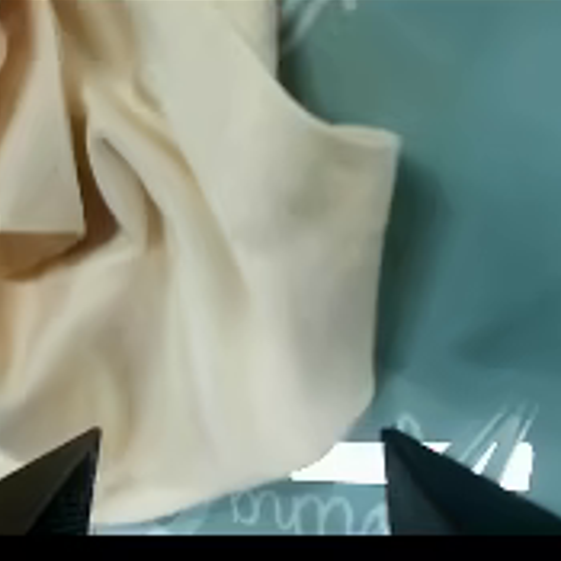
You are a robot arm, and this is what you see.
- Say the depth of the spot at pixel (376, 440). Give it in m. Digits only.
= 0.206
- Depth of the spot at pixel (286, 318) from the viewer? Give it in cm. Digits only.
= 18.4
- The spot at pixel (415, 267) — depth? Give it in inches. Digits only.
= 6.8
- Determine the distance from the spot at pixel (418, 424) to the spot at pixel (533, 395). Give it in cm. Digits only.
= 3.5
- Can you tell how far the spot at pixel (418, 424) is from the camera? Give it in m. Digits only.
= 0.194
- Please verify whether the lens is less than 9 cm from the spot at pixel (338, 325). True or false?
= false
